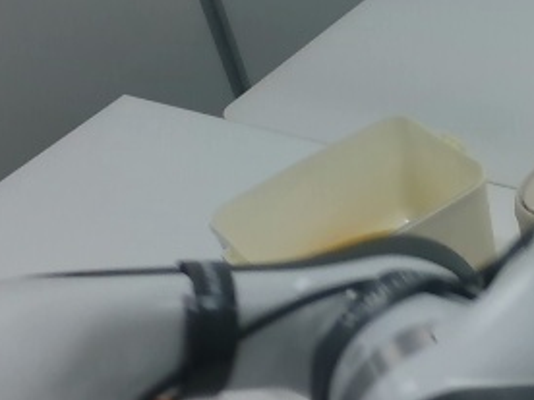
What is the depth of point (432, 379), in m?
0.481
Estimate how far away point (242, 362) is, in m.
0.561
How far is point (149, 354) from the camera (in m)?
0.535
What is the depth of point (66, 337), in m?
0.480
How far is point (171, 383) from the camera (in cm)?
54.8
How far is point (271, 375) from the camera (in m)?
0.572
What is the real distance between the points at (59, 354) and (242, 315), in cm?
10.2
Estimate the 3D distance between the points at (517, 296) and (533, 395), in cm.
4.2
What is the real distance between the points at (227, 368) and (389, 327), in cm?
9.0
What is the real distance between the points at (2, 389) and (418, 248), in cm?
22.7
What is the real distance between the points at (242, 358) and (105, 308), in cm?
7.8
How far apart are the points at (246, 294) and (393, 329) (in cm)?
7.9
